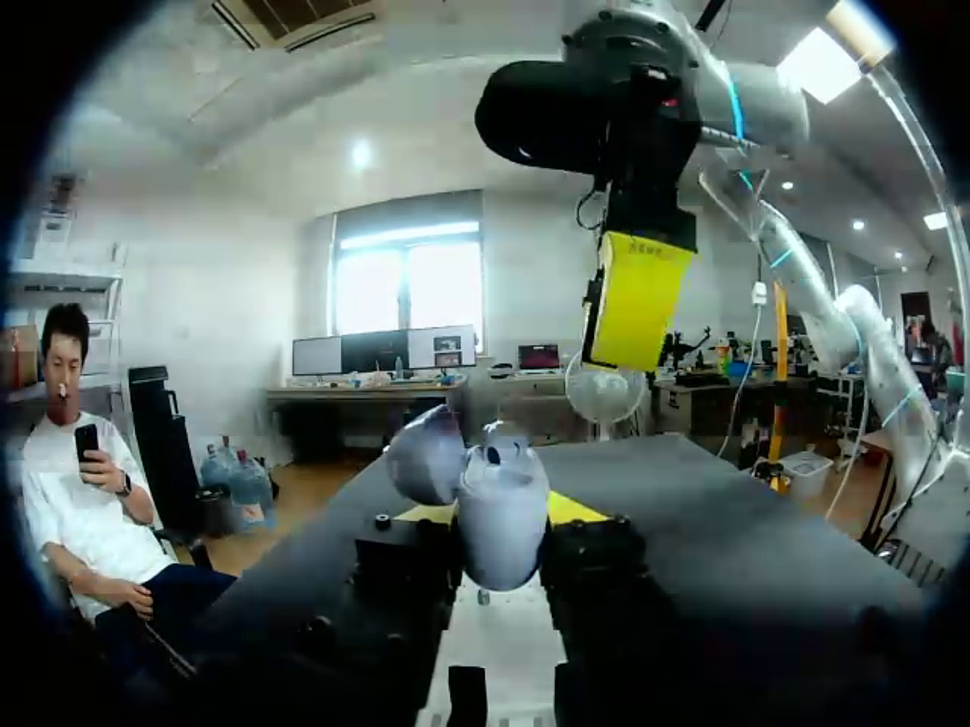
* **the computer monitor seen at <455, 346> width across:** 32.1 cm
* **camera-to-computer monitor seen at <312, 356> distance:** 251.9 cm
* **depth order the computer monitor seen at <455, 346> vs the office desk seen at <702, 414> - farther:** the computer monitor
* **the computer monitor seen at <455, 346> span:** 54.7 cm
